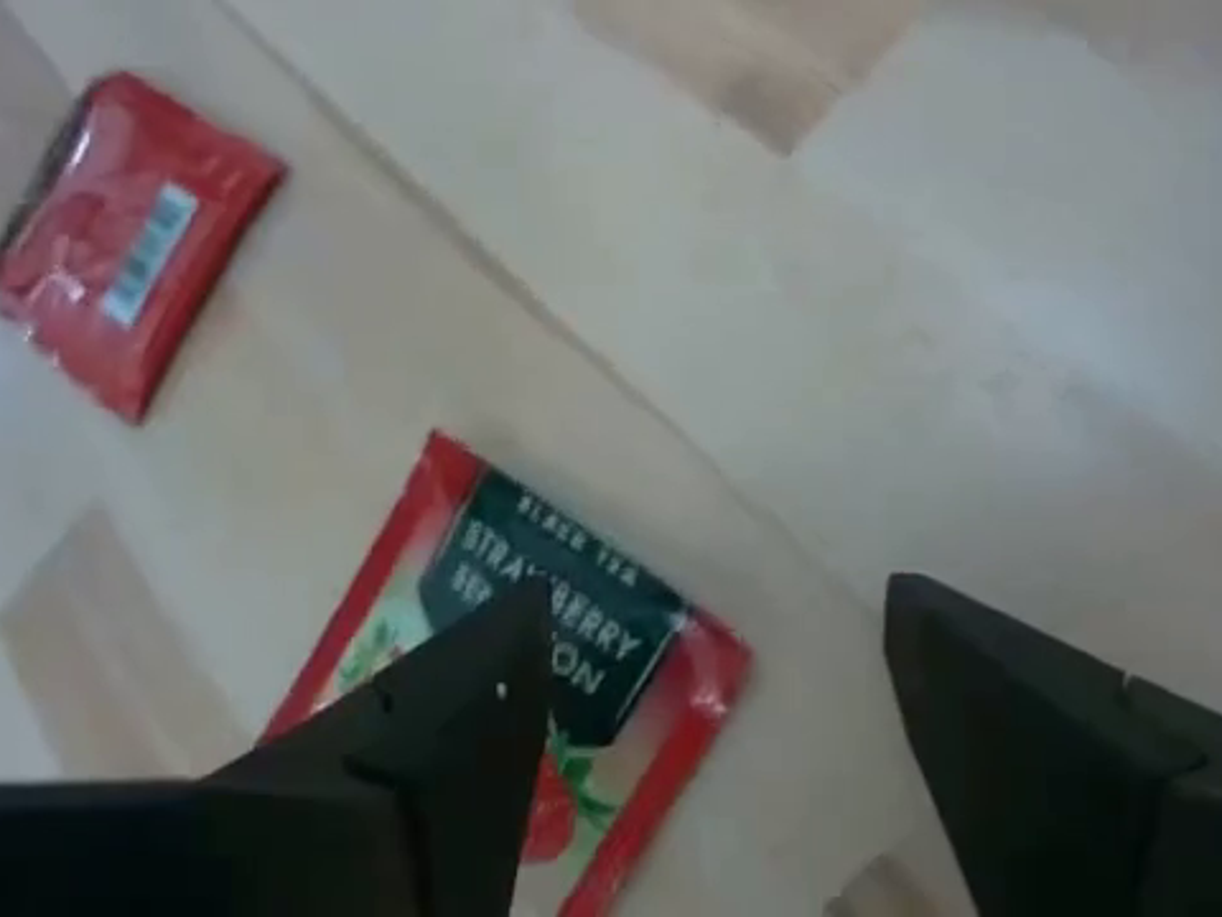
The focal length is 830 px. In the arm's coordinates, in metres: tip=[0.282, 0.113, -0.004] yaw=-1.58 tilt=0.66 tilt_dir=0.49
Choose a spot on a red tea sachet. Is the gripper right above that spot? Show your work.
Red tea sachet: at (586, 599)
Where the gripper would land: (745, 608)
Gap right in the picture ~ -0.024 m
Gap up in the picture ~ 0.002 m
Picture right, in the arm's axes = (cos(yaw), sin(yaw)) = (cos(-1.58), sin(-1.58)) = (-0.009, -1.000)
Picture up, in the arm's axes = (-sin(yaw), cos(yaw)) = (1.000, -0.009)
Move = gap right * picture right + gap up * picture up = -0.024 * (-0.009, -1.000) + 0.002 * (1.000, -0.009) = (0.002, 0.024) m
New position = tip + move = (0.282, 0.113) + (0.002, 0.024) = (0.284, 0.137) m
Length of the move = sqrt(0.002**2 + 0.024**2) = 0.024 m
Lined up (within 0.02 m)? 0.024 >= 0.02, so no
